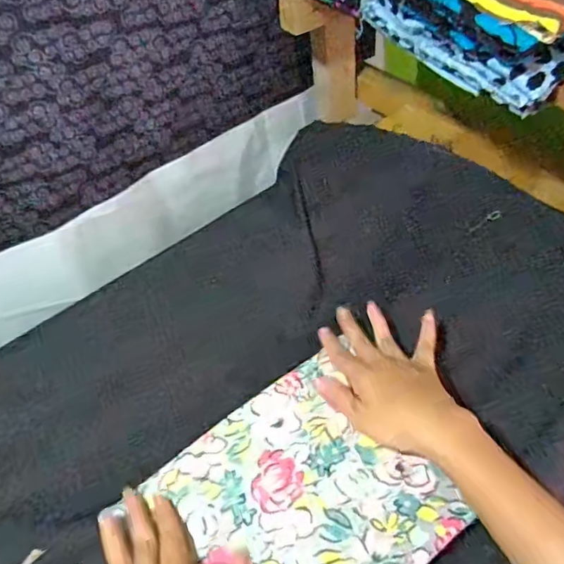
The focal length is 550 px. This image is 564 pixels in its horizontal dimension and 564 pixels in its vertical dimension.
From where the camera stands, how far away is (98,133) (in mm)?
703

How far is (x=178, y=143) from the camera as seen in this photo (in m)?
0.80

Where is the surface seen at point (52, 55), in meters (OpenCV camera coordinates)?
(-0.266, -0.263, 0.603)

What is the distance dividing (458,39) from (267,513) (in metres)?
0.42

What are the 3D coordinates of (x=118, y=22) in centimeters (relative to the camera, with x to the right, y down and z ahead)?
(-20.1, -31.8, 63.3)

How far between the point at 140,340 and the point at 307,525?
285 mm

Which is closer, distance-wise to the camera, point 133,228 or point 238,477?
point 238,477

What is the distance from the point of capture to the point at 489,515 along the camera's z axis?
0.41 meters

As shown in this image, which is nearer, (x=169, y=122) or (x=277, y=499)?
(x=277, y=499)

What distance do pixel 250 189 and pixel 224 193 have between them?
0.05 metres

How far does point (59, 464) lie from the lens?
55.1 cm

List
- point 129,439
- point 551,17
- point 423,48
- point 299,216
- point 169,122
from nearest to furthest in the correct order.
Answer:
point 551,17
point 423,48
point 129,439
point 299,216
point 169,122

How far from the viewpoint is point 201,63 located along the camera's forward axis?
0.75 metres

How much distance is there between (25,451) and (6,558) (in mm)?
93

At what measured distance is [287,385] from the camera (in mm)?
518

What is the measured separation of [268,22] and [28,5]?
34.2 centimetres

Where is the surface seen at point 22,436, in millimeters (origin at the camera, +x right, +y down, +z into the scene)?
(-254, 147, 563)

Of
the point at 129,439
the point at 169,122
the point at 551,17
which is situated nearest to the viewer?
the point at 551,17

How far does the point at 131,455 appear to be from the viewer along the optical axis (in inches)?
22.51

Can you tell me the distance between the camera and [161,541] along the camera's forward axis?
437 mm

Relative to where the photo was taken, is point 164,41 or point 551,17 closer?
point 551,17

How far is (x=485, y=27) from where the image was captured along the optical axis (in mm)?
427

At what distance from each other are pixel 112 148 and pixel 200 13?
0.718 ft
